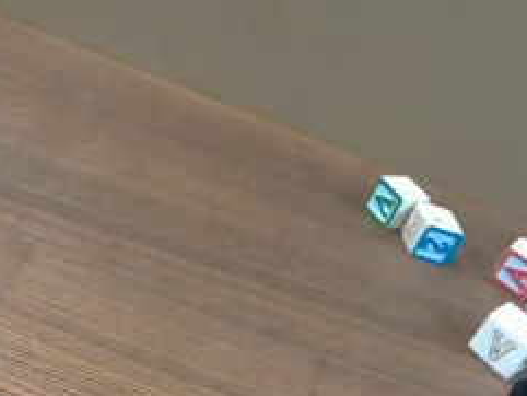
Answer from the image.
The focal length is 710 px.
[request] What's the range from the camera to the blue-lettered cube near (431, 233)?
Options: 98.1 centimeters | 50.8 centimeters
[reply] 50.8 centimeters
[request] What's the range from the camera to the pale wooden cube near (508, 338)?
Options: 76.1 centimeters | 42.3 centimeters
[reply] 42.3 centimeters
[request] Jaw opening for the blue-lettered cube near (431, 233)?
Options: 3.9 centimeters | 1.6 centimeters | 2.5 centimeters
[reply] 3.9 centimeters
